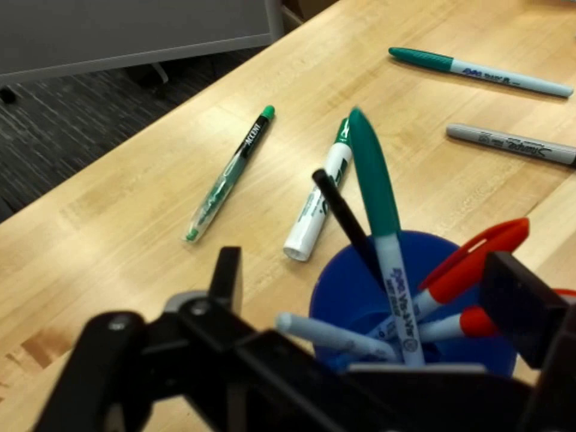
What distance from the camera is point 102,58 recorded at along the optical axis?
5.030 ft

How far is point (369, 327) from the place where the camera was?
19.6cm

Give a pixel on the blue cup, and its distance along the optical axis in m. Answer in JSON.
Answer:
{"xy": [423, 249], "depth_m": 0.204}

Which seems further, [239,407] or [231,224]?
[231,224]

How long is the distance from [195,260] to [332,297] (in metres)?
0.141

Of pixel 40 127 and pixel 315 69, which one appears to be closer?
pixel 315 69

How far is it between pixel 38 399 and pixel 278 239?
0.191 m

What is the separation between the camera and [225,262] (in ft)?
0.460

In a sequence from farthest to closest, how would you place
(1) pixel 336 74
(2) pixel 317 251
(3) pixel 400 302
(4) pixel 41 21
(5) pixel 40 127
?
(5) pixel 40 127 > (4) pixel 41 21 > (1) pixel 336 74 > (2) pixel 317 251 > (3) pixel 400 302

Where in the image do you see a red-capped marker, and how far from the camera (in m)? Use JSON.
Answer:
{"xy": [465, 264], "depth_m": 0.169}

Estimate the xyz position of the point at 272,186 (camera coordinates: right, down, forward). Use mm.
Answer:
(-12, -22, 338)

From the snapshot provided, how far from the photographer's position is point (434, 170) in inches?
12.91

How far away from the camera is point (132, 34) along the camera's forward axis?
1.464 meters

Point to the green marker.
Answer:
(375, 180)

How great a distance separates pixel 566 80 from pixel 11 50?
1667 mm

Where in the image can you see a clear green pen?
(228,176)

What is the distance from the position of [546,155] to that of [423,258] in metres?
0.173

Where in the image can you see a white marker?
(315, 201)

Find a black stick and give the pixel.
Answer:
[345, 216]

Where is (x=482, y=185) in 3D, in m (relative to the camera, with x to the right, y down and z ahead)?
(0.139, -0.022, 0.317)

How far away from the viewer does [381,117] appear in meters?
0.357

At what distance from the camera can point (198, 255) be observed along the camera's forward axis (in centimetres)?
31.9

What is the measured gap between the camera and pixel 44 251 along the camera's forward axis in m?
0.338
